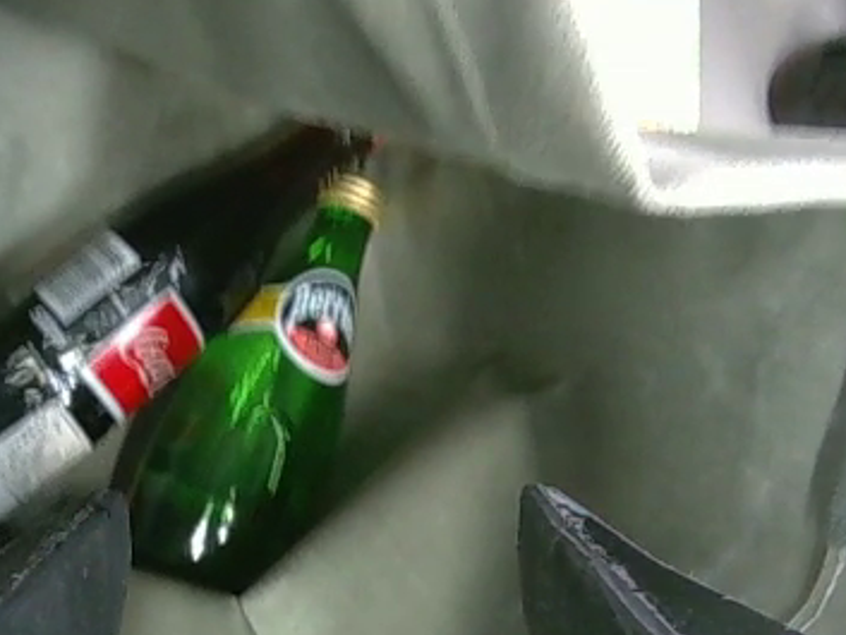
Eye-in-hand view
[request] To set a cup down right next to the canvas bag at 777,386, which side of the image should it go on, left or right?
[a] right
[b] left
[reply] a
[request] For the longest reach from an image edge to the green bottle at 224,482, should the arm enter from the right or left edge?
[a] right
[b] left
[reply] a
